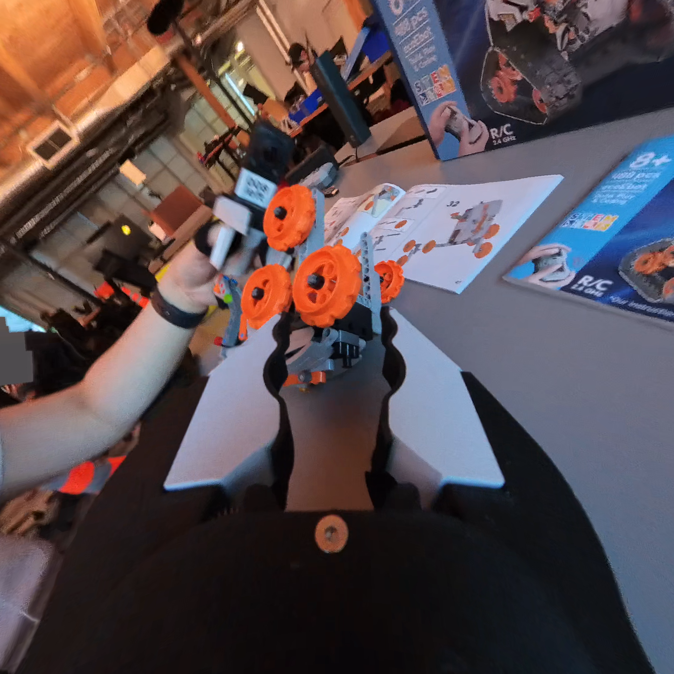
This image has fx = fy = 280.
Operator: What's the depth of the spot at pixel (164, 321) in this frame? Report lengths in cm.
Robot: 35.6
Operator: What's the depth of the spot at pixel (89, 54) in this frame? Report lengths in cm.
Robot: 460.5
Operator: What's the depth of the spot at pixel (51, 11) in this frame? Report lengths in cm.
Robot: 366.8
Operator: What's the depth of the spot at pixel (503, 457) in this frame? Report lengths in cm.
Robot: 6.7
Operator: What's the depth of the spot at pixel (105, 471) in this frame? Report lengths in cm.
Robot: 106.6
